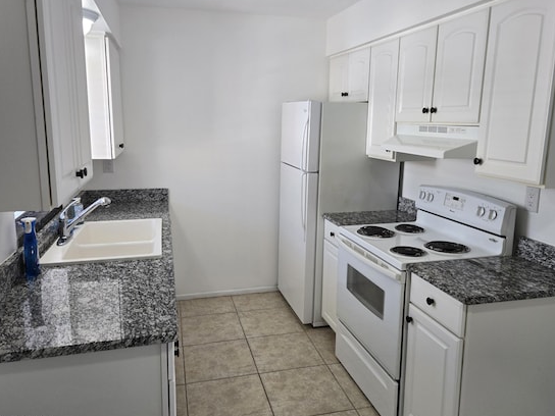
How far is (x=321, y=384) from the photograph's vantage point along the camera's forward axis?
2805 millimetres

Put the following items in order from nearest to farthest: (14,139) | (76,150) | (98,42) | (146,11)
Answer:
(14,139) < (76,150) < (98,42) < (146,11)

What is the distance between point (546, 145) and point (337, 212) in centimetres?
171

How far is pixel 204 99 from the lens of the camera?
148 inches

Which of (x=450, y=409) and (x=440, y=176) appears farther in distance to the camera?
(x=440, y=176)

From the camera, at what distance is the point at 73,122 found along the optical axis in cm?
169

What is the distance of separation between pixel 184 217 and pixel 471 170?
2.33 m

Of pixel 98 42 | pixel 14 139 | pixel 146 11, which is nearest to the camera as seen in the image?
pixel 14 139

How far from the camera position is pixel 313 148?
3248 mm

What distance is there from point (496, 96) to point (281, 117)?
7.13 feet

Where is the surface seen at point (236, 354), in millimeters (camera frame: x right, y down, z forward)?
(-286, 1014, 3150)

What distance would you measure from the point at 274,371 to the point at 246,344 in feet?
1.35

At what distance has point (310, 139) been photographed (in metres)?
3.23

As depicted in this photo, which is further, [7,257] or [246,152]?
[246,152]

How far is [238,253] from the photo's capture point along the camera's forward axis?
4091 millimetres

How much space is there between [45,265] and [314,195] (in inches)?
72.4

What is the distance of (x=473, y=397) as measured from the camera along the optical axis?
1944 mm

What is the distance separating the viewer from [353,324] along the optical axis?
9.10 feet

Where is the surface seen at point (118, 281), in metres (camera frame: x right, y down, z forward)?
(-0.68, 0.32, 1.96)

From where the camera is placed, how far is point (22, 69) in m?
1.27

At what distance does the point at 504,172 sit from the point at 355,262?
1.01m

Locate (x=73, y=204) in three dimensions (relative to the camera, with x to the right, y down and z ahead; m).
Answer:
(-1.25, -0.02, 2.79)

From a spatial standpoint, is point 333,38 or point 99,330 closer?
point 99,330
